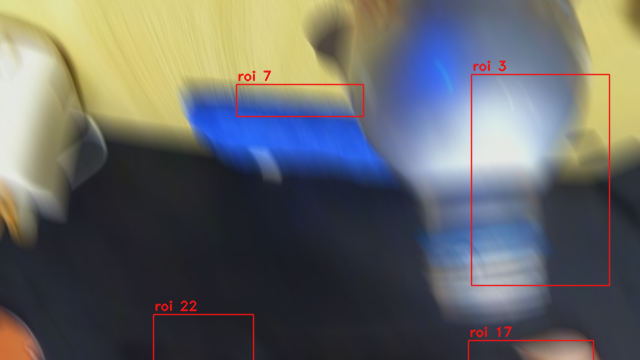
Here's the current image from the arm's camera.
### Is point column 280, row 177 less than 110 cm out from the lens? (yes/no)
Yes.

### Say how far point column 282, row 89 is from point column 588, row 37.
About 29 cm.

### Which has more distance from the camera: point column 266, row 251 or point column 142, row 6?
Point column 266, row 251.

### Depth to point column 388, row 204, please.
About 56 cm.

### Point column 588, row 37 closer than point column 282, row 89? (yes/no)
Yes.

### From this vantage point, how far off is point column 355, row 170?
About 52 cm.

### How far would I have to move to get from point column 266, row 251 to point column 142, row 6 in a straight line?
About 35 cm.

